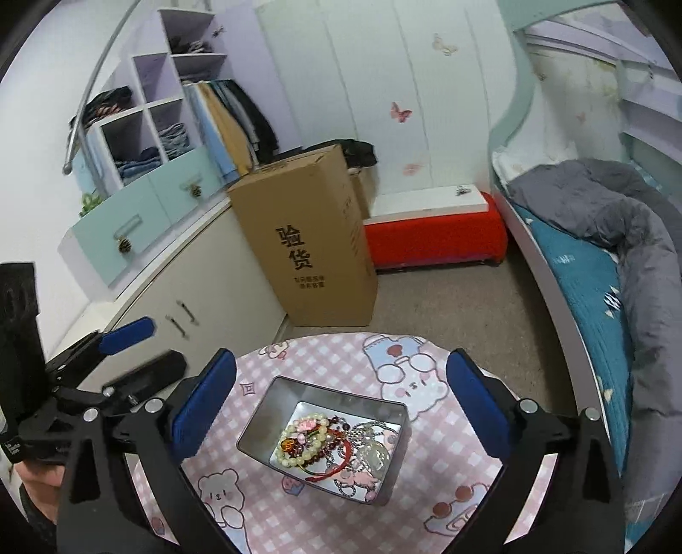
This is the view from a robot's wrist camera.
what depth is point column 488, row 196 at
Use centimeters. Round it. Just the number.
133
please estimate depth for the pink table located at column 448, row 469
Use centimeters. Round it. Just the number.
19
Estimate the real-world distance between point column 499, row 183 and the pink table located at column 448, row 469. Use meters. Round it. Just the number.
1.47
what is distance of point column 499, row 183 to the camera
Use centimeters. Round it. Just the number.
120
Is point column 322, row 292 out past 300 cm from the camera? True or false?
False.
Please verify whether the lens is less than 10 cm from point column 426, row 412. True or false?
False.
